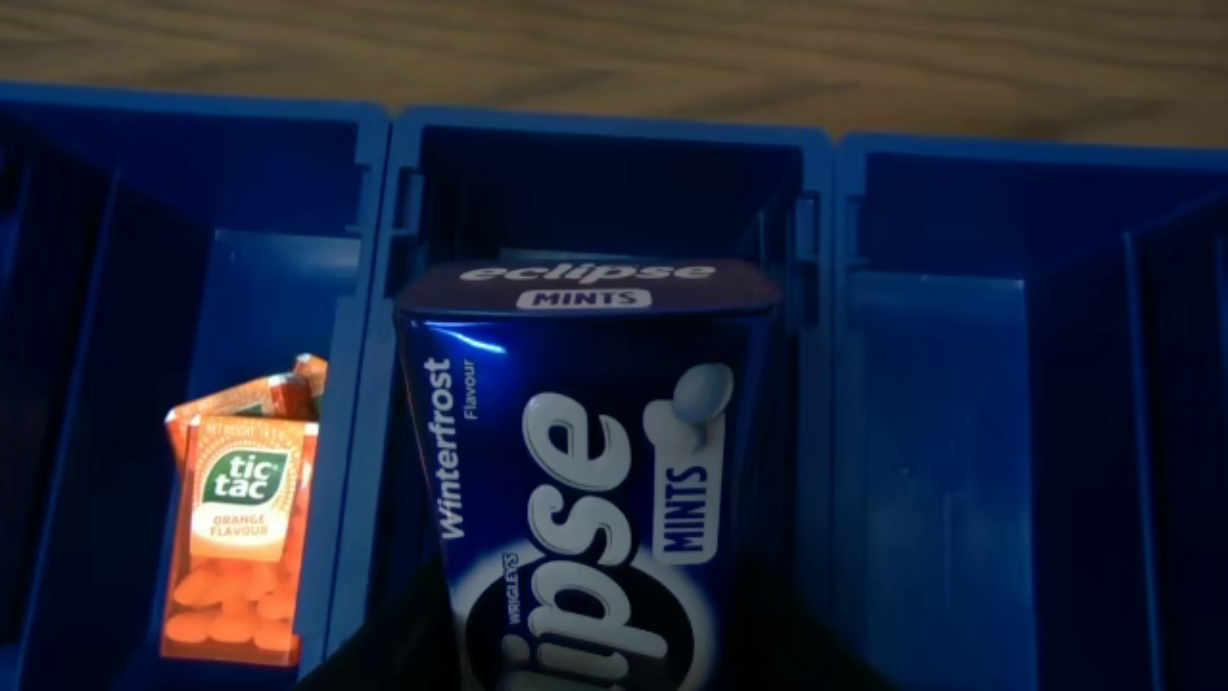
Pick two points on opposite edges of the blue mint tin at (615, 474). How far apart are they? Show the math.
True span ~ 3.3 cm
Opposite edges: (428, 476), (748, 473)
Apparent span = sqrt((748 - 428)**2 + (476 - 473)**2) = 320 px
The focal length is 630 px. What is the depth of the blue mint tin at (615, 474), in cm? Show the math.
Depth = focal length * true span / apparent span = 630 * 3.3 / 320 = 6.5 cm
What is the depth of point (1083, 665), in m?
0.176
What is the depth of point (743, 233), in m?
0.184
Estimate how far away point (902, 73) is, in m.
0.232
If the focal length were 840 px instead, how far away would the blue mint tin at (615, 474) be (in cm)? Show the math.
Depth = focal length * true span / apparent span = 840 * 3.3 / 320 = 8.7 cm
